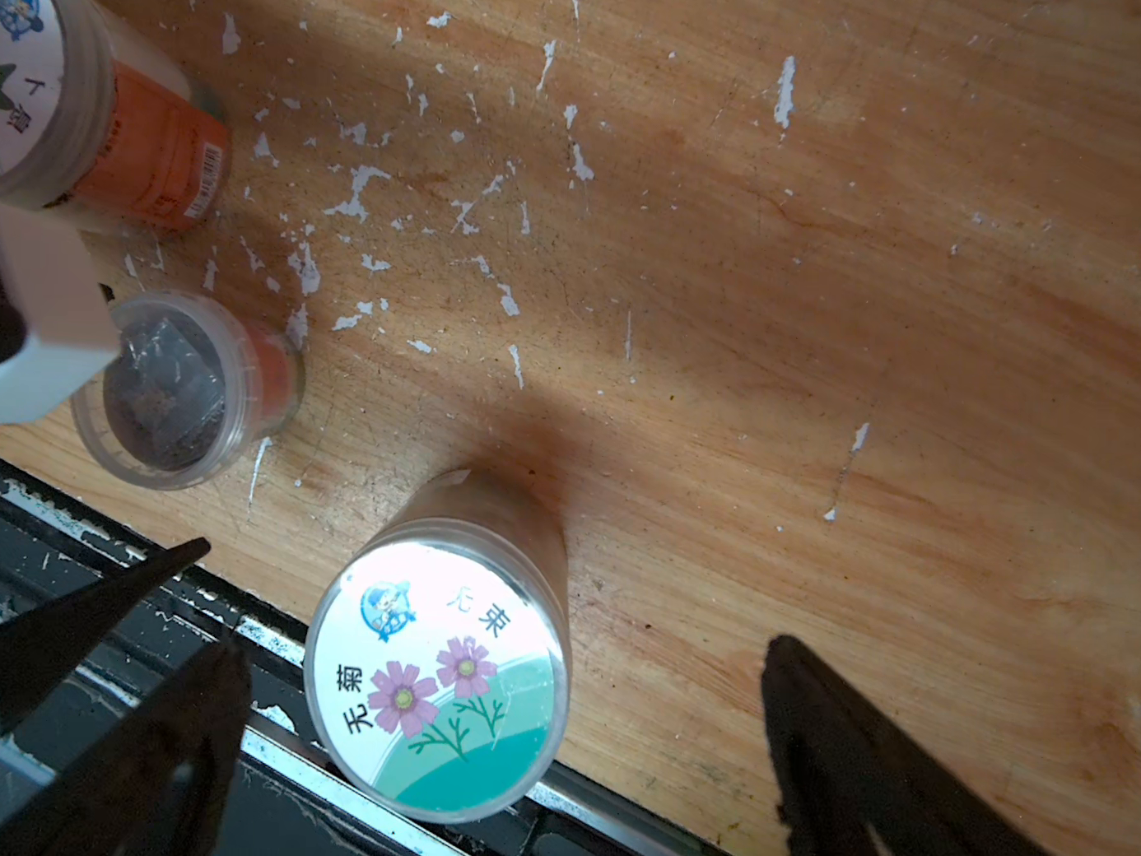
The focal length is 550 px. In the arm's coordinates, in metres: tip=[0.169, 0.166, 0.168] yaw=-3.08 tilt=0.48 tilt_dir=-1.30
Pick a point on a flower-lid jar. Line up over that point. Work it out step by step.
Flower-lid jar: pixel (435, 677)
Spot straight below the gripper: (540, 476)
Gap right in the picture: about -0.028 m
Gap up in the picture: about -0.041 m
Picture right, in the arm's axes = (cos(yaw), sin(yaw)) = (cos(-3.08), sin(-3.08)) = (-0.998, -0.062)
Picture up, in the arm's axes = (-sin(yaw), cos(yaw)) = (0.062, -0.998)
Move = gap right * picture right + gap up * picture up = -0.028 * (-0.998, -0.062) + (-0.041) * (0.062, -0.998) = (0.025, 0.043) m
Target = tip + move = (0.169, 0.166) + (0.025, 0.043) = (0.194, 0.209) m
Length of the move = sqrt(0.025^2 + 0.043^2) = 0.050 m
Already lined up (within 0.02 m)? 0.050 >= 0.02, so no
